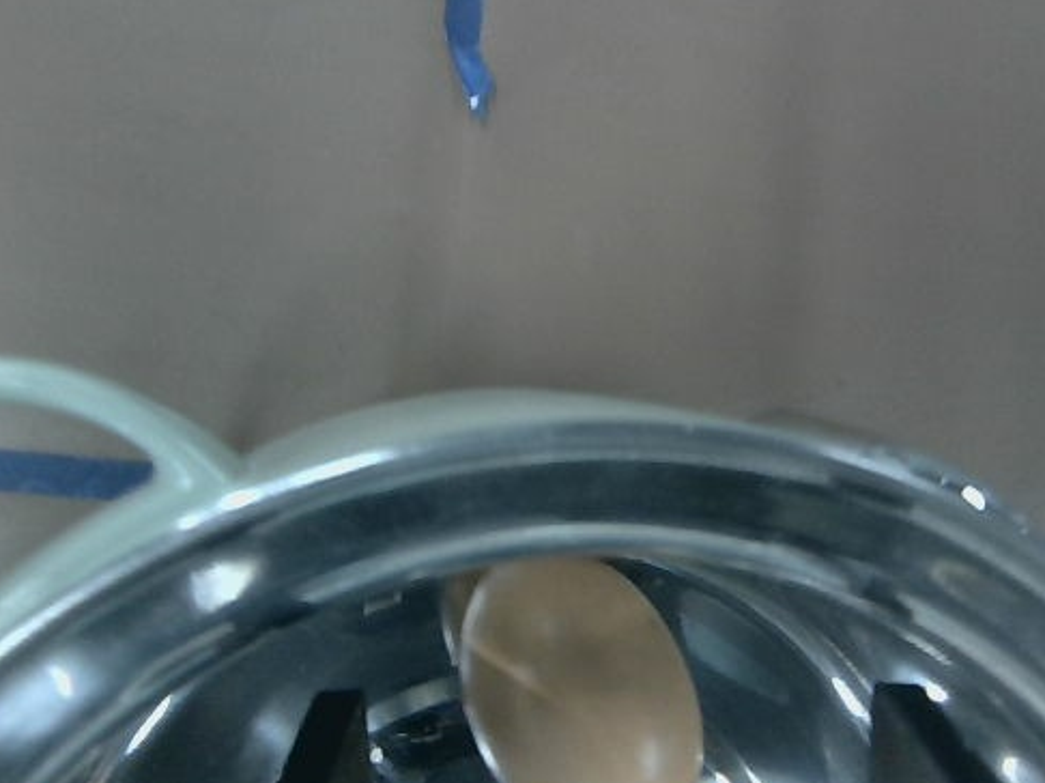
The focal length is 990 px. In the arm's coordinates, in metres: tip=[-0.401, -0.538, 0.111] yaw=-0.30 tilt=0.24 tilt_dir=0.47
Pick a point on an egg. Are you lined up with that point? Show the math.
Egg: at (581, 702)
Spot straight below the gripper: (571, 677)
Gap right in the picture ≈ 0.001 m
Gap up in the picture ≈ -0.005 m
Picture right, in the arm's axes = (cos(yaw), sin(yaw)) = (cos(-0.30), sin(-0.30)) = (0.955, -0.296)
Picture up, in the arm's axes = (-sin(yaw), cos(yaw)) = (0.296, 0.955)
Move = gap right * picture right + gap up * picture up = 0.001 * (0.955, -0.296) + (-0.005) * (0.296, 0.955) = (-0.001, -0.005) m
Goal = tip + move = (-0.401, -0.538) + (-0.001, -0.005) = (-0.402, -0.543) m
Distance to move = sqrt((-0.001)^2 + (-0.005)^2) = 0.005 m
Lined up (within 0.02 m)? 0.005 < 0.02, so yes
